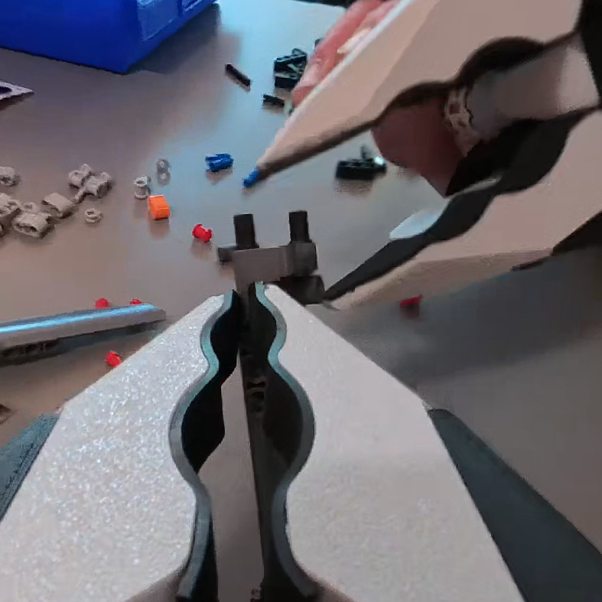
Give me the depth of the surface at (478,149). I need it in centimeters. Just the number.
21.6

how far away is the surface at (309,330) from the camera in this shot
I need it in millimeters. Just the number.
115

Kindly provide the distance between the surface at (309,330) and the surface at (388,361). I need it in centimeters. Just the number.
15.5

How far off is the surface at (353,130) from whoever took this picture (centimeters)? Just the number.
15.1

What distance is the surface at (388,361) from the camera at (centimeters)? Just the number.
26.5

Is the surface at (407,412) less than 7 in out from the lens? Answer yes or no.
yes

